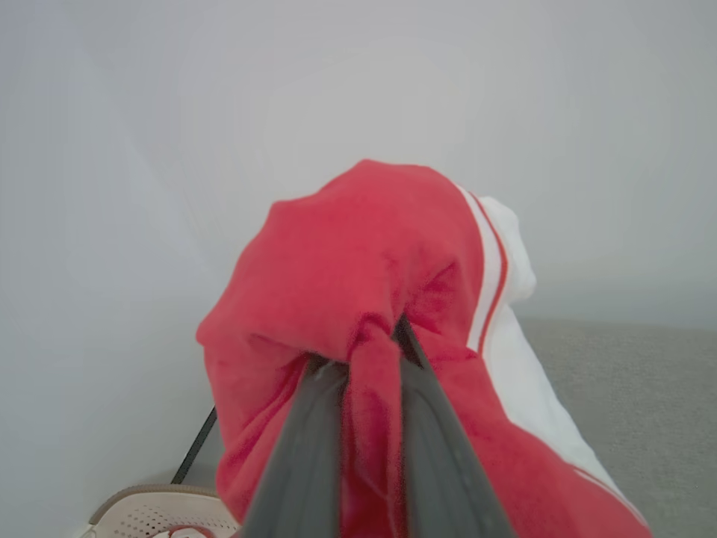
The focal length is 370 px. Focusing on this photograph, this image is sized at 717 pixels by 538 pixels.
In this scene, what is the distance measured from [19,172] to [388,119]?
416 mm

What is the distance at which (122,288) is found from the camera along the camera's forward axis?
517 millimetres

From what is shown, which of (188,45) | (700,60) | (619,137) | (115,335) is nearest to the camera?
(700,60)

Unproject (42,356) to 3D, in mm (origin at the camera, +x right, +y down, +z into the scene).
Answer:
(-388, 107, 448)

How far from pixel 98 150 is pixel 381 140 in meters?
0.36

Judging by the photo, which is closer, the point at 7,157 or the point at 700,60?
the point at 700,60

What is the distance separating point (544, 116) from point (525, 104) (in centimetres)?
2.3

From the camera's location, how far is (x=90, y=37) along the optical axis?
424 millimetres

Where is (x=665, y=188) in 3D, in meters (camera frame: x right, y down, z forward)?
(0.318, -0.083, 0.361)

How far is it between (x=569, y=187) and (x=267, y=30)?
1.228 feet

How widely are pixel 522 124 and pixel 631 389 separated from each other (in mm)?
280

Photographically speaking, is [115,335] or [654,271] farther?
[115,335]

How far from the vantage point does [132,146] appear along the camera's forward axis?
1.633 ft

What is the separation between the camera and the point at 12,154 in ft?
1.28

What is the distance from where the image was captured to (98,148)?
0.46m

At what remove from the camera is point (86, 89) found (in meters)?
0.44

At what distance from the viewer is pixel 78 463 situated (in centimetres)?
51.1

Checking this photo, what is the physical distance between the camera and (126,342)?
0.54m

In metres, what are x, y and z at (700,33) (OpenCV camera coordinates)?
(0.281, -0.194, 0.272)

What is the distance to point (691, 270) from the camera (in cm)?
40.8

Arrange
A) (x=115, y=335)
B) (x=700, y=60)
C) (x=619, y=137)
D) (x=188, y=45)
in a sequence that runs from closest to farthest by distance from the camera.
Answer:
(x=700, y=60) → (x=619, y=137) → (x=188, y=45) → (x=115, y=335)

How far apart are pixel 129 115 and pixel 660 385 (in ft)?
2.26

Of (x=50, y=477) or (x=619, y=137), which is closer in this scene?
(x=619, y=137)
